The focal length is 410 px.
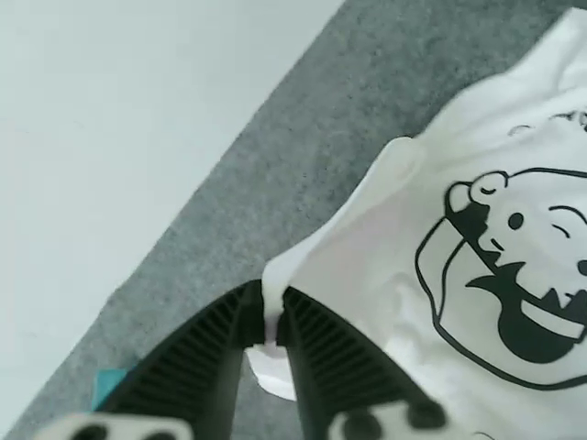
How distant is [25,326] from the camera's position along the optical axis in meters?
0.373

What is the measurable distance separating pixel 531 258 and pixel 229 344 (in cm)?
19.9

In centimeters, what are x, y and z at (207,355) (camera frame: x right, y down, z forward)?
(-2.0, 3.1, 9.7)

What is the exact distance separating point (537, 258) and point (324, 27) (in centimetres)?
26.2

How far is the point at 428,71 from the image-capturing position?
0.312 meters

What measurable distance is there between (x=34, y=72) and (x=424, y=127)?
263 millimetres

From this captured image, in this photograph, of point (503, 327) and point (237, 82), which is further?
point (237, 82)

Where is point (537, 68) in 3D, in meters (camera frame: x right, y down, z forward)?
(0.149, -0.093, 0.253)

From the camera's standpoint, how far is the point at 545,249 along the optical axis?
9.09 inches

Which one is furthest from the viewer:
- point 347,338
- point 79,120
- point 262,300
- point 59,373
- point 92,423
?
point 59,373

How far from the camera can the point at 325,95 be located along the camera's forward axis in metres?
0.353

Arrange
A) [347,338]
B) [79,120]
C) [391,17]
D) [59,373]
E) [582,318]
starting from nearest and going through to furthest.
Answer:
1. [347,338]
2. [582,318]
3. [79,120]
4. [391,17]
5. [59,373]

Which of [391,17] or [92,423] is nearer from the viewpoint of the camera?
[92,423]

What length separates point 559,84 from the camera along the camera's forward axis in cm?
24.6

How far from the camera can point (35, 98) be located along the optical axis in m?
0.269

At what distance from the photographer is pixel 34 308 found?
14.48 inches

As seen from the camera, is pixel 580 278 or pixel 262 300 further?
pixel 580 278

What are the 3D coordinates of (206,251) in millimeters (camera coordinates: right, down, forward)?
(-77, 27, 373)

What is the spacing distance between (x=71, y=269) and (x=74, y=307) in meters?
0.048

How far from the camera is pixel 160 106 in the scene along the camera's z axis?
0.324 meters

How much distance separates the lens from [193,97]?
33.7 cm

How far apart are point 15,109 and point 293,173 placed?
200 mm

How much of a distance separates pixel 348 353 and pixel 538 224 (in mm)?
190
